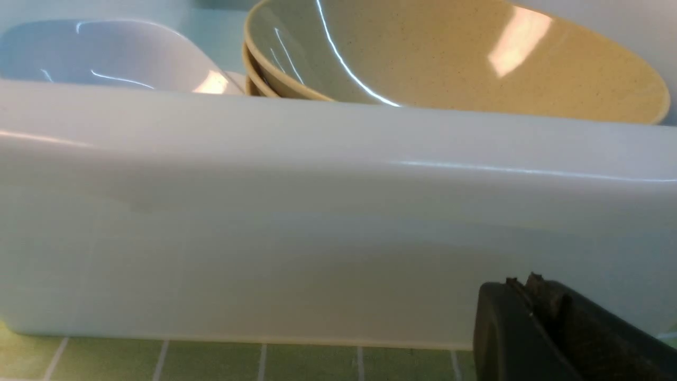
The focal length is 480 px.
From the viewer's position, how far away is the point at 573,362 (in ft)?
0.285

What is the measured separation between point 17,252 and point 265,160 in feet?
0.356

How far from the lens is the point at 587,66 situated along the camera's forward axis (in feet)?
0.965

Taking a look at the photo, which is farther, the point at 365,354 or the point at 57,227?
the point at 365,354

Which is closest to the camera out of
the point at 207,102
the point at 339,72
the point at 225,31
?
the point at 207,102

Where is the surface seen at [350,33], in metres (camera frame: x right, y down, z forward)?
(0.007, -0.114, 0.334)

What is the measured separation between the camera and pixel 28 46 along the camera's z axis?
26.0 centimetres

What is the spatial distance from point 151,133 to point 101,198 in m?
0.033

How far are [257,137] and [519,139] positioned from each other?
7.9 centimetres

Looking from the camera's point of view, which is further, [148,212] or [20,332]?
[20,332]

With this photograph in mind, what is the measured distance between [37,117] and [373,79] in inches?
9.79

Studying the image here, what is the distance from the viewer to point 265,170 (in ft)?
0.457

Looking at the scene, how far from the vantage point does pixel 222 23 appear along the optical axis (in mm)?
545

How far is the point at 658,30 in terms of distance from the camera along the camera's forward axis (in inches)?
10.73

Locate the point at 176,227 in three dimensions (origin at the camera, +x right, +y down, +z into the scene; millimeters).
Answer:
(-56, 11, 162)

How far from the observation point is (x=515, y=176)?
0.467 ft

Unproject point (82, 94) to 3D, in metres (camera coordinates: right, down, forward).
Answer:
(-0.077, -0.030, 0.143)

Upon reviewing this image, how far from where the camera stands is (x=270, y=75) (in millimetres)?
220

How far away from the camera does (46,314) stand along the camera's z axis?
0.211m

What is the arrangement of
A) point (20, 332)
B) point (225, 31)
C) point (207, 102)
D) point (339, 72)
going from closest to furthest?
point (207, 102)
point (20, 332)
point (339, 72)
point (225, 31)

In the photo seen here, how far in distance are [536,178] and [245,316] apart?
0.442ft

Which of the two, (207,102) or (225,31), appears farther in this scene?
(225,31)

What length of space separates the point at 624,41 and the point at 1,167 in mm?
332
